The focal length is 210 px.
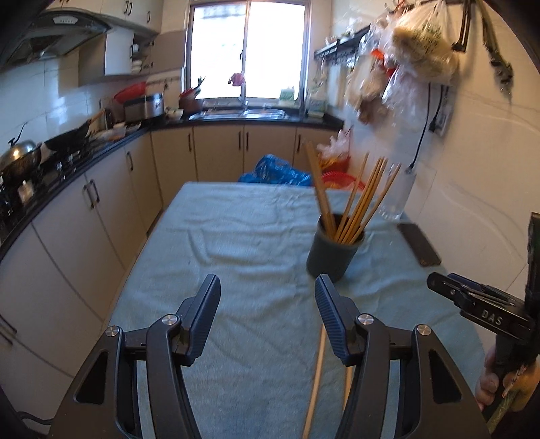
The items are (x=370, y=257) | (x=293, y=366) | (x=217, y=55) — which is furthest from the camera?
(x=217, y=55)

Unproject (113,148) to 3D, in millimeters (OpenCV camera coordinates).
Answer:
(-878, -433, 873)

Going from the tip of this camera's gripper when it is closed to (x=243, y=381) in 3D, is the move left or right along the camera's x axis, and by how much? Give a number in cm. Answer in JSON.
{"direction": "left", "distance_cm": 3.2}

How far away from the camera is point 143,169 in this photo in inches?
49.82

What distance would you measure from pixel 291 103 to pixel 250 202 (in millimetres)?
1612

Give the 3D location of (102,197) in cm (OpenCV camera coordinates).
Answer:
(-88.4, -14.8, 83.4)

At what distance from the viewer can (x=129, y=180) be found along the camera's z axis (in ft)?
3.603

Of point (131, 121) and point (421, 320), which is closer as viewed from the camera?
point (421, 320)

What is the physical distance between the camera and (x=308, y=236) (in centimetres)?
45.2

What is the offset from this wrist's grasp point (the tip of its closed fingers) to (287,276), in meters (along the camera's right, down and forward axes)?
(0.033, 0.055, 0.229)

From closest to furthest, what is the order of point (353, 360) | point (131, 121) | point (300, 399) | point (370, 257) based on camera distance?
point (353, 360) → point (300, 399) → point (370, 257) → point (131, 121)

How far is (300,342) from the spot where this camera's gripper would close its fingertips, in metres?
0.191

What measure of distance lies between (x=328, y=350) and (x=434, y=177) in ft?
2.205

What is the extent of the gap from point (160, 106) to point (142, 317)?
1.624m

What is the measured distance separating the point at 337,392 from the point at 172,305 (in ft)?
0.902

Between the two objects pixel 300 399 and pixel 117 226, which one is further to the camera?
pixel 117 226

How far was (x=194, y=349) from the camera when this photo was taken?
0.067 m

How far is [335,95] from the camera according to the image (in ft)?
4.373

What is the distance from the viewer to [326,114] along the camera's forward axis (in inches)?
63.04

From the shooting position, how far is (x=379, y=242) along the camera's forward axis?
450mm

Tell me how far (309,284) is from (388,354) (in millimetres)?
298

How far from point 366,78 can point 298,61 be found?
1159mm

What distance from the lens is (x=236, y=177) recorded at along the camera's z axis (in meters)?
1.548

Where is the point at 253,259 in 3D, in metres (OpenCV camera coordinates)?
(-0.027, 0.063, 0.386)

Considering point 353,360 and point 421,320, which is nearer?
point 353,360

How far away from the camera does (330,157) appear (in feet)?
3.984

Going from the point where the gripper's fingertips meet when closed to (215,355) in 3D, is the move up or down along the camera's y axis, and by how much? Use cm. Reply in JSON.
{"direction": "down", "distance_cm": 14.1}
